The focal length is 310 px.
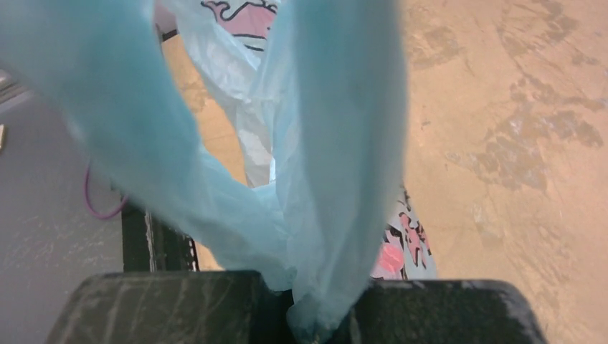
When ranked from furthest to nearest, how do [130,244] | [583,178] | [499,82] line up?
[130,244] > [499,82] > [583,178]

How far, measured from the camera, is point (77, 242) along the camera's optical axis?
496 mm

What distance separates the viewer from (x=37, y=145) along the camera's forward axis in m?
0.635

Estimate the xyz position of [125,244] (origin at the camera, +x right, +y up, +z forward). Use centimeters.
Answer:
(-28.1, -10.3, 47.0)

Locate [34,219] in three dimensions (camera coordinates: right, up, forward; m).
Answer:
(-0.489, -0.077, 0.545)

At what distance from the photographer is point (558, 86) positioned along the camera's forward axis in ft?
1.315

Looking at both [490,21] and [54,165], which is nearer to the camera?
[490,21]

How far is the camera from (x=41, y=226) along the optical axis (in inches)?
21.00

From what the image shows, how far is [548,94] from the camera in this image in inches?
15.72

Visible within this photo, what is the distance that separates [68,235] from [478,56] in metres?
0.705

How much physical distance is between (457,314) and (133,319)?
3.3cm

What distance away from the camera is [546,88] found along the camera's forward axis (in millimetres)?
404

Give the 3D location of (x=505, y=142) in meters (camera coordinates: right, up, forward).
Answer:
(0.247, 0.042, 0.389)

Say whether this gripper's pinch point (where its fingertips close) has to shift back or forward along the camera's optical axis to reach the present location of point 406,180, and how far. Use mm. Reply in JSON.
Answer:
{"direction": "forward", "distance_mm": 254}

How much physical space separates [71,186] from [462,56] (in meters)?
0.694

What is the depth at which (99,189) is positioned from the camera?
0.534 metres

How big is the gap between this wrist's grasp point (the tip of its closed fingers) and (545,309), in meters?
0.304

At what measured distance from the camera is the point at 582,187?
1.127 ft

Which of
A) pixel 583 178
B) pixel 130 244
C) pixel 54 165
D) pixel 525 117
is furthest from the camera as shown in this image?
pixel 54 165

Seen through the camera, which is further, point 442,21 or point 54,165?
point 54,165

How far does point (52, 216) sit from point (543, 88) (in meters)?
0.789

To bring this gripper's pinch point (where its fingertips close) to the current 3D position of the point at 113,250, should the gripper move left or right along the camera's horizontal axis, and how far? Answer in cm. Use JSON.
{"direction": "left", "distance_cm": 29.7}

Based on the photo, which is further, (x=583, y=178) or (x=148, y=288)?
(x=583, y=178)

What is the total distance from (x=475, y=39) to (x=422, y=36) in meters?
0.077

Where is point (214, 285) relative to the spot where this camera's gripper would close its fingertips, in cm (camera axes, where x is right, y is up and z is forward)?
(-0.9, 1.4, -11.4)

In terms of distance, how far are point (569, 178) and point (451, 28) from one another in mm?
283

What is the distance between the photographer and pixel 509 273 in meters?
0.328
